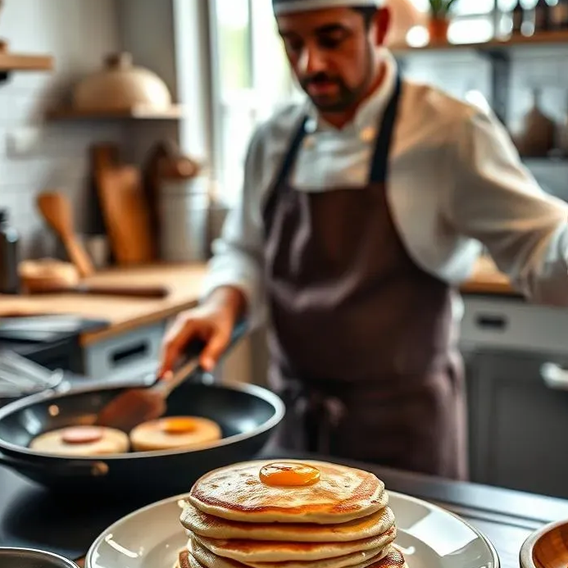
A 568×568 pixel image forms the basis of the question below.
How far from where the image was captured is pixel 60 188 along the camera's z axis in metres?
3.45

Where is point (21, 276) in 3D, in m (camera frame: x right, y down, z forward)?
(-0.85, -0.02, 3.01)

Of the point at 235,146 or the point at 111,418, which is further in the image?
the point at 235,146

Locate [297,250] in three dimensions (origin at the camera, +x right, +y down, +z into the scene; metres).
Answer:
(0.03, -0.07, 1.94)

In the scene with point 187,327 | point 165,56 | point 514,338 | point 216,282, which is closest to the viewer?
point 187,327

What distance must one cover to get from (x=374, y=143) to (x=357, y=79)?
0.48 ft

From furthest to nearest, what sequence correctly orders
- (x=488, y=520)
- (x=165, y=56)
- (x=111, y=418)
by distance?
1. (x=165, y=56)
2. (x=111, y=418)
3. (x=488, y=520)

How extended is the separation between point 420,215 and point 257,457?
2.19ft

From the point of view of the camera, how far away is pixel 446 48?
11.1 ft

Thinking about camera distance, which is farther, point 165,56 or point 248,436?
point 165,56

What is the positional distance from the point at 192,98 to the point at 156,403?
250cm

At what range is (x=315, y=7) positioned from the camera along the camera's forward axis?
167cm

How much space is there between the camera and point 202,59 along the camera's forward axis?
376 centimetres

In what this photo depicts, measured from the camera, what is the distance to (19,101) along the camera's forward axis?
3.23m

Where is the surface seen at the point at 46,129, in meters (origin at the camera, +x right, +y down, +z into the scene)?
(-0.85, -0.55, 3.36)

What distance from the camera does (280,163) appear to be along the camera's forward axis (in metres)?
2.00

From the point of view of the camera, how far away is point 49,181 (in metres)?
3.39

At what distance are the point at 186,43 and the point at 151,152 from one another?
44 centimetres

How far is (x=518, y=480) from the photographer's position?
9.51 feet

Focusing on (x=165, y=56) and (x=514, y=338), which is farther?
(x=165, y=56)

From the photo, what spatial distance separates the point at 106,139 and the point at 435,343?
2.16 m

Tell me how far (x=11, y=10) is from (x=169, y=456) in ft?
8.26

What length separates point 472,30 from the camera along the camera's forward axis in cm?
381
